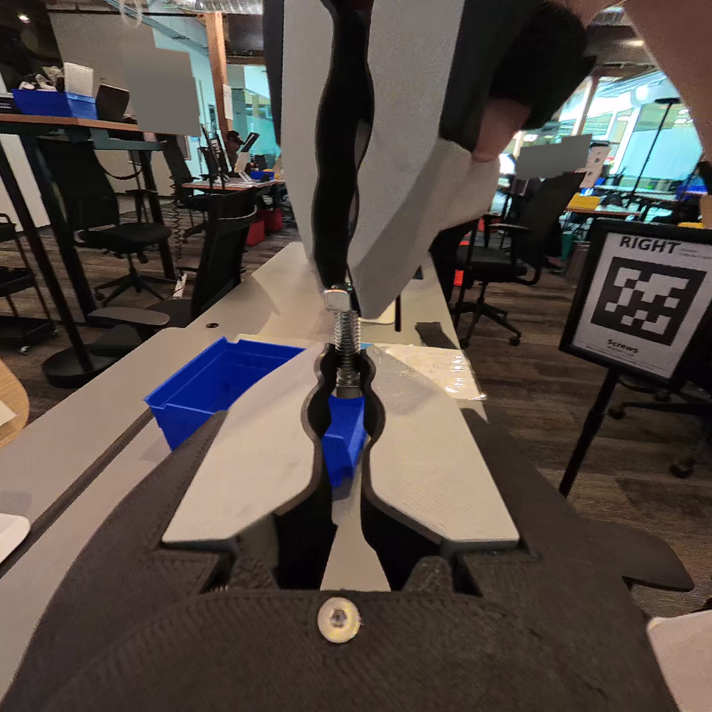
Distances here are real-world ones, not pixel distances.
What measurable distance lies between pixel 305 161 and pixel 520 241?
247.9 cm

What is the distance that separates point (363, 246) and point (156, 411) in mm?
469

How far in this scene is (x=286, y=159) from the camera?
12.6 centimetres

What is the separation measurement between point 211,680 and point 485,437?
0.226 feet

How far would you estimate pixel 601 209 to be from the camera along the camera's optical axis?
384.2 cm

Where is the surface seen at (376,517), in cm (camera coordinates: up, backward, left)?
(-3.2, -6.9, -0.4)

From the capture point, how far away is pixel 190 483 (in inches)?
2.86

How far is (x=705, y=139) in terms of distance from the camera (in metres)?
0.181

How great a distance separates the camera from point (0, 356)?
2041 mm

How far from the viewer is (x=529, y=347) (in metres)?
2.515

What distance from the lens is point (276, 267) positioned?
1.544 meters

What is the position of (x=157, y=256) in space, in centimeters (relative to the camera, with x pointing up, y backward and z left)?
(113.9, -409.8, 229.6)

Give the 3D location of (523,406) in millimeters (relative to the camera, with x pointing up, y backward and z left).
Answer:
(-272, -1892, -884)

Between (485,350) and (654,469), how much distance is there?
1116mm

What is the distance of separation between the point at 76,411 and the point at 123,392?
77 mm

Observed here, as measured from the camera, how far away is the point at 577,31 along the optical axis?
0.091 m

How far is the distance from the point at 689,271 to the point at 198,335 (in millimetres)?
1024

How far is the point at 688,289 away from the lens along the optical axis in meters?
0.675
